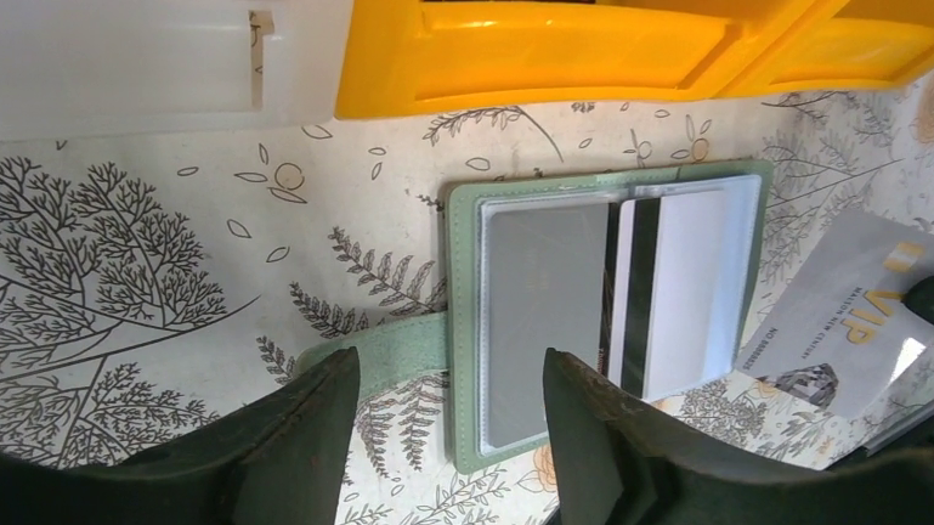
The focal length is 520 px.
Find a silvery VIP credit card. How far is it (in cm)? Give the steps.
Pixel: (848, 319)
Edge pixels: (800, 398), (920, 231)
Size in the image = √((920 − 800)² + (398 − 231)²) = 206 px
Real size ≈ 8.3 cm
Depth = focal length × real size ÷ size in the image = 520 × 8.3 ÷ 206 = 21.0 cm
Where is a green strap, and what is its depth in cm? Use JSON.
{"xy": [374, 355], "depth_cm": 16.7}
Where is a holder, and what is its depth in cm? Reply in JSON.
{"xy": [467, 328], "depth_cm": 17.8}
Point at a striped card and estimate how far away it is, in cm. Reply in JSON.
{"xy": [628, 298], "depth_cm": 20.2}
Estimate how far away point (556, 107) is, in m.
0.174
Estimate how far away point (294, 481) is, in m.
0.090
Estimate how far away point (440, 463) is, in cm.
19.3
